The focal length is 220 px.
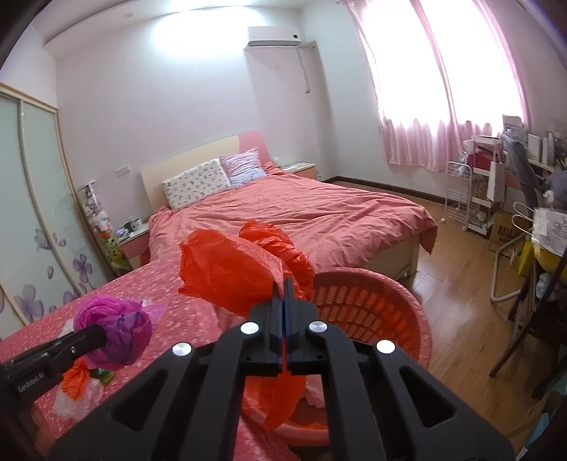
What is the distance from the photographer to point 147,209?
2.145m

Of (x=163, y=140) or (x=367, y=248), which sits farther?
(x=163, y=140)

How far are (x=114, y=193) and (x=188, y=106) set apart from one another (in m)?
1.296

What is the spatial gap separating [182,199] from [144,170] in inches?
23.65

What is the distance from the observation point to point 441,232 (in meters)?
1.471

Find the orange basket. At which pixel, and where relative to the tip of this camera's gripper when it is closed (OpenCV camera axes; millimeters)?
(386, 301), offset (164, 73, 176)

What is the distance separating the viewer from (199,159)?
7.180 ft

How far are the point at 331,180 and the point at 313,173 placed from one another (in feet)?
2.481

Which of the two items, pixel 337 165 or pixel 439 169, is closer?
pixel 439 169

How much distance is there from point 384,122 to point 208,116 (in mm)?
2026

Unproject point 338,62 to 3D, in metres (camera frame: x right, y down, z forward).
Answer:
(0.745, -2.244, 2.176)

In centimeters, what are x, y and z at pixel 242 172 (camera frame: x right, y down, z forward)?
(-43.3, -65.5, 229.2)

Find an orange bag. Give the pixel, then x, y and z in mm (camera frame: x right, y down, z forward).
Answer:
(230, 273), at (-30, 24, 123)

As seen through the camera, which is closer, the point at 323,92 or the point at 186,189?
the point at 186,189

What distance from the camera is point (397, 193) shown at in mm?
2354

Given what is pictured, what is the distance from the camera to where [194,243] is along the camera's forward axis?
0.139 meters

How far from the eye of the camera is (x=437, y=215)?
1712mm

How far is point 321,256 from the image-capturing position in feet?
2.639

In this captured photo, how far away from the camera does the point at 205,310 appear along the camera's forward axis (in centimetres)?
35.7
